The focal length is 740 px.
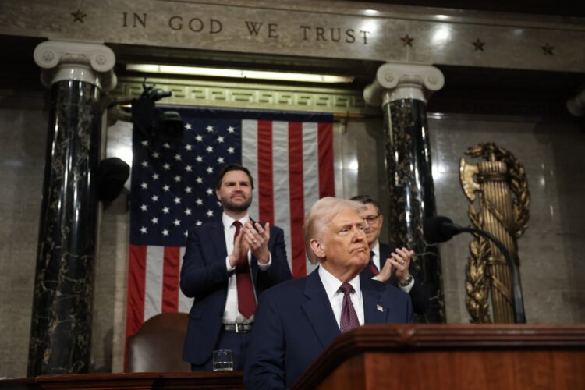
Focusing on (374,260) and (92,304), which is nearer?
(374,260)

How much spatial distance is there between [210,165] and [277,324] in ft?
17.9

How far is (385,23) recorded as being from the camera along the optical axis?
26.7 feet

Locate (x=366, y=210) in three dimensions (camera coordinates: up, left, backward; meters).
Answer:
(-0.10, -0.49, -4.84)

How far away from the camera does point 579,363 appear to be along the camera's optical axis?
1879 mm

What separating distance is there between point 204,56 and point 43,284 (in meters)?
2.91

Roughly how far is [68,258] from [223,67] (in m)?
2.88

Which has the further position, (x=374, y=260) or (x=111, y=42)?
(x=111, y=42)

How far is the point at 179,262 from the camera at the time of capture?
25.5 feet

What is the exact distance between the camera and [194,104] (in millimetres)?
8430

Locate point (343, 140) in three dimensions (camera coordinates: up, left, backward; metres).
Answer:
(0.64, -0.60, -8.69)

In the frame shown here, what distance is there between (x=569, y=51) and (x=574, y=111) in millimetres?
886

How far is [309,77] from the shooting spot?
28.6ft

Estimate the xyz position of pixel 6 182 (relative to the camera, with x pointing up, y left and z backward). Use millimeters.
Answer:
(137, 3049, -7902)

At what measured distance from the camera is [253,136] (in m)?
8.36

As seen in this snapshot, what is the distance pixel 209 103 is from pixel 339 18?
1763 millimetres

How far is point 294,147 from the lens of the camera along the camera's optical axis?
8.41 meters

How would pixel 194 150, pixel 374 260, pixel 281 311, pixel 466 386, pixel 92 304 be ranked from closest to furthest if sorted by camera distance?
1. pixel 466 386
2. pixel 281 311
3. pixel 374 260
4. pixel 92 304
5. pixel 194 150

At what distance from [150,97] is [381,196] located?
2.83 m

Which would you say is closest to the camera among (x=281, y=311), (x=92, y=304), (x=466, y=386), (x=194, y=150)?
(x=466, y=386)

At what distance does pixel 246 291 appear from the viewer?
4457 millimetres

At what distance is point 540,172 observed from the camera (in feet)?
29.4

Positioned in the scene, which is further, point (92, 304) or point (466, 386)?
point (92, 304)
